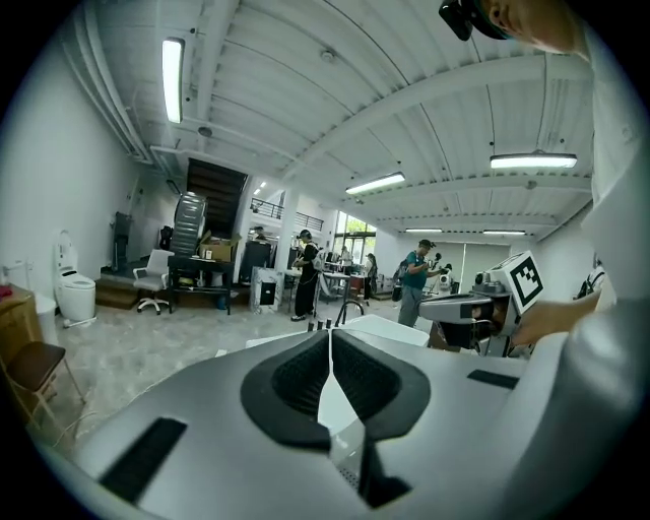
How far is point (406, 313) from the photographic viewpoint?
7.679 feet

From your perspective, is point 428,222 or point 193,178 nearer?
point 193,178

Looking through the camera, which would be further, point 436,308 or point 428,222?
point 428,222

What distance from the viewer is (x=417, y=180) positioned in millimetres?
2615

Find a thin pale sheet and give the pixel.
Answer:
[334,406]

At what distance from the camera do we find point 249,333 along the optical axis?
6.225 ft

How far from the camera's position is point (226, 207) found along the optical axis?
11.048 feet

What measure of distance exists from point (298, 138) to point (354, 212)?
2808 mm

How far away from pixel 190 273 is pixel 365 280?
431.4 centimetres

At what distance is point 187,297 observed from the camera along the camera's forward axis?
6.921ft

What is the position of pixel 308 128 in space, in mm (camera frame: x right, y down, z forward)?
(-273, -1816, 1817)

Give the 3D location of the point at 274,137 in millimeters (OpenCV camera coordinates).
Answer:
(-834, -1877, 2019)

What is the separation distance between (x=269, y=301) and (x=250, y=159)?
2813mm

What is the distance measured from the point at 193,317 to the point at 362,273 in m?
4.402

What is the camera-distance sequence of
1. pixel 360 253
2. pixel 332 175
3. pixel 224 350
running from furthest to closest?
1. pixel 360 253
2. pixel 332 175
3. pixel 224 350

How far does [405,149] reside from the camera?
1.904 metres

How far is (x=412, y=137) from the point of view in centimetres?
162.5

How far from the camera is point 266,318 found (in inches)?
98.70
